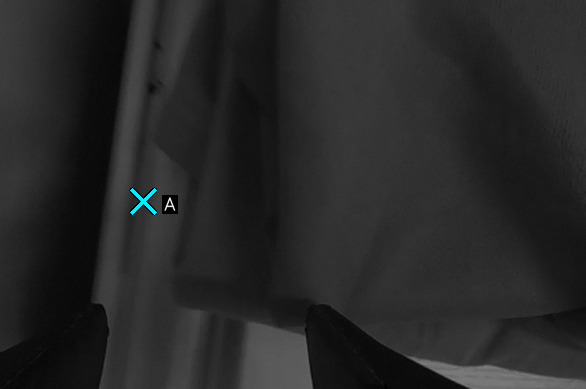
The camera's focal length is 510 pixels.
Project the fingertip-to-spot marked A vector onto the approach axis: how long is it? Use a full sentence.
The forward offset of the spot marked A from the gripper's fingertips along the gripper's pointing direction is 3.8 inches.

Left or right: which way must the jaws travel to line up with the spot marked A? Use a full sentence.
With the gripper as reference, the spot marked A sits to the left.

